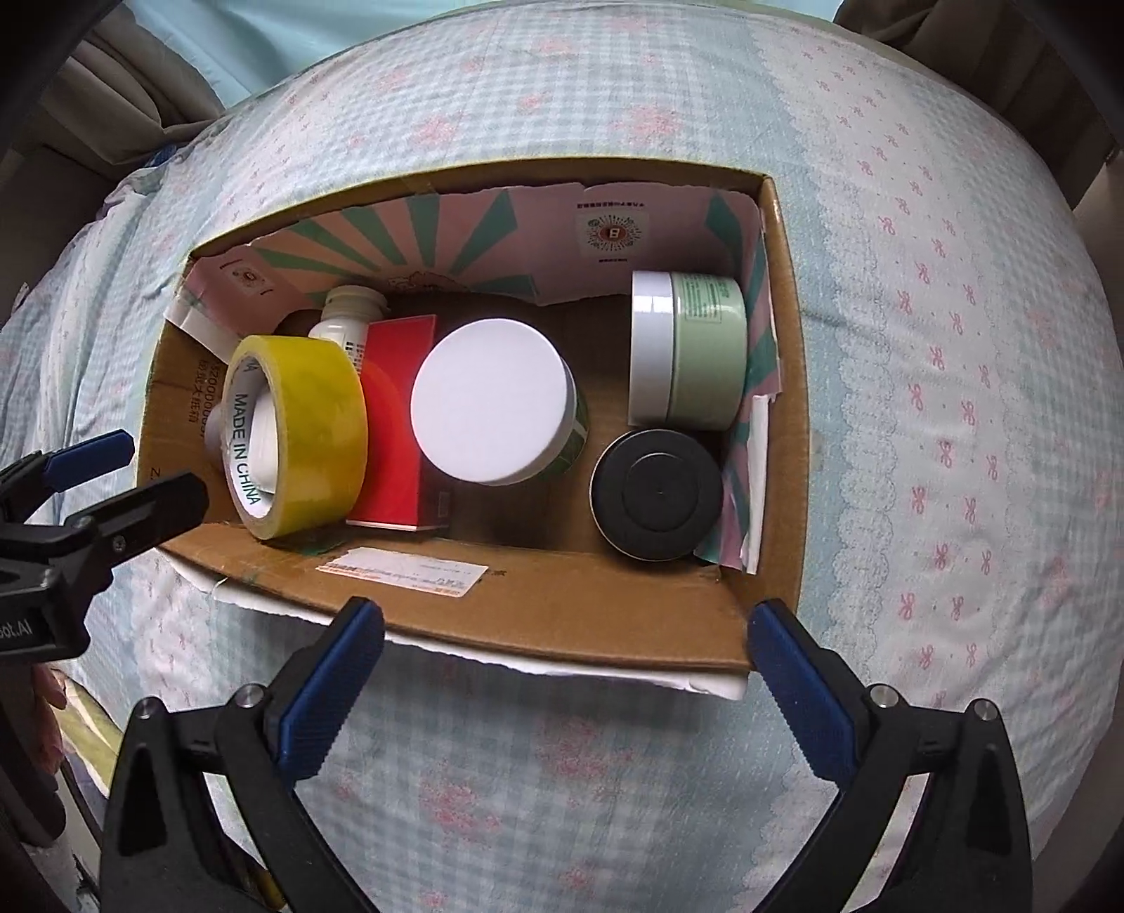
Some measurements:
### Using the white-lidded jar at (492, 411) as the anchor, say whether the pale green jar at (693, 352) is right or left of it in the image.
Right.

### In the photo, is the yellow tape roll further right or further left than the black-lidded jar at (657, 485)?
Left.

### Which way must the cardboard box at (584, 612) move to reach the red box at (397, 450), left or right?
Left.

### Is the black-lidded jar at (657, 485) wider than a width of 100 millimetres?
No.

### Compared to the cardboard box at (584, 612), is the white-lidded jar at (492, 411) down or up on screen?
Up.

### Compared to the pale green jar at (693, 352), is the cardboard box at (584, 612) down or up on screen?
Down.

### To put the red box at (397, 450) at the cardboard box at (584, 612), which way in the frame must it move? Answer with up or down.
Down.

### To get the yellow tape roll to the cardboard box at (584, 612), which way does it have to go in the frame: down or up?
Down.

